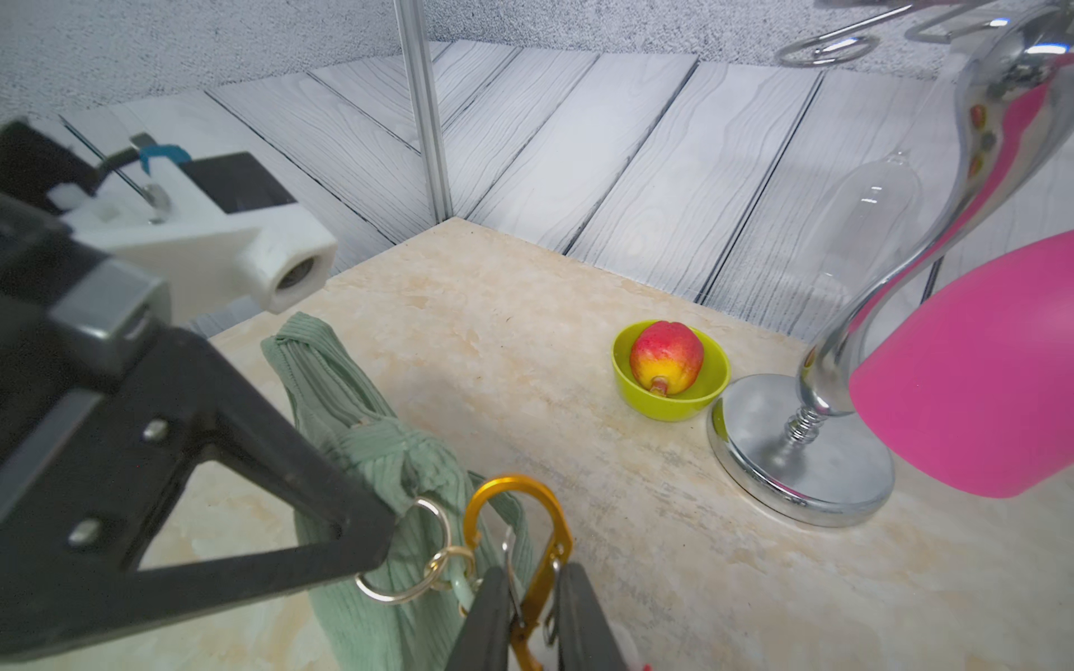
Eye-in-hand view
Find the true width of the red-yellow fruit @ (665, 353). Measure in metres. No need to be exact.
Approximately 0.07 metres.

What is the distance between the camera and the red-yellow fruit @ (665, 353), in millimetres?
Approximately 341 millimetres.

